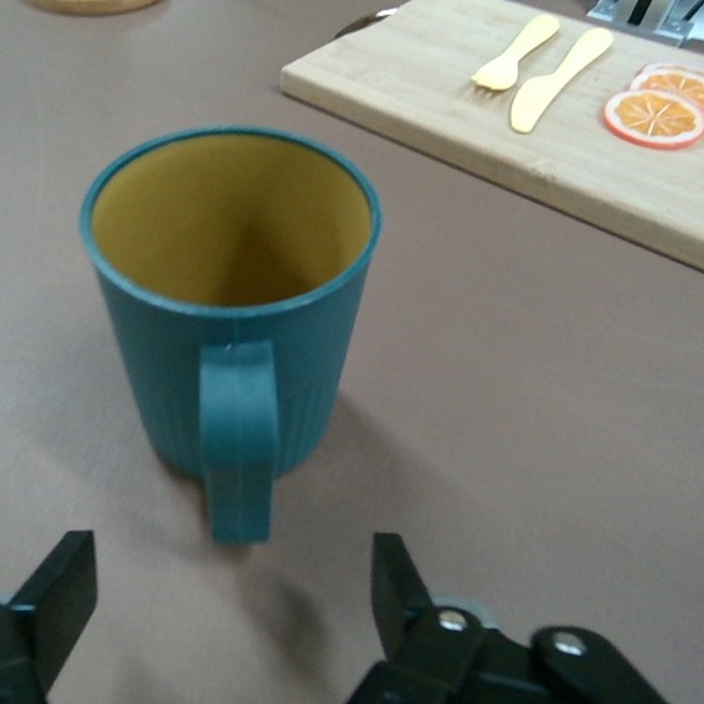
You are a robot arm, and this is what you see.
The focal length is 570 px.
Operator: Which side of the image centre has room free of the teal cup, left or right?
Options: left | right
Robot: right
Operator: Pushing the teal cup rightward: does that bring it nearer the image centre?
Options: no | yes
Robot: yes
